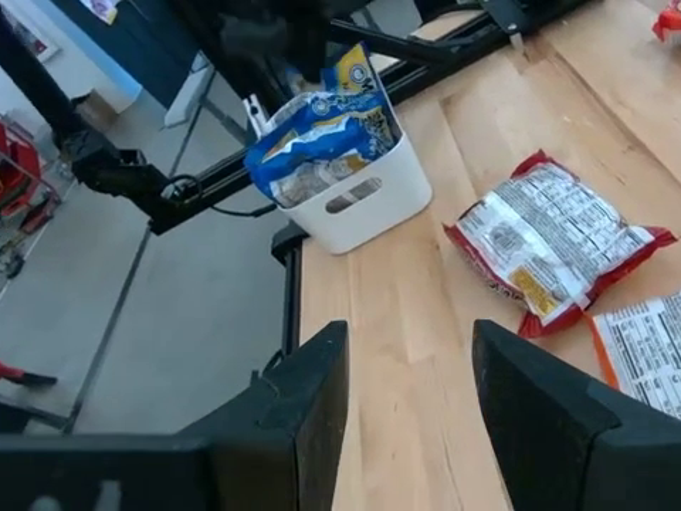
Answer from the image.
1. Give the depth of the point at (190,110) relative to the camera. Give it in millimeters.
around 1457 mm
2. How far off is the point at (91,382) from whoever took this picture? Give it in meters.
around 2.182 m
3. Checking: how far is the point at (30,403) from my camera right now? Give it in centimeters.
around 234.8 cm
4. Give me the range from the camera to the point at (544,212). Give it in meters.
around 0.311 m
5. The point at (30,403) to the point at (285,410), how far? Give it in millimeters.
around 2828 mm
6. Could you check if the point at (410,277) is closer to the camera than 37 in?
yes
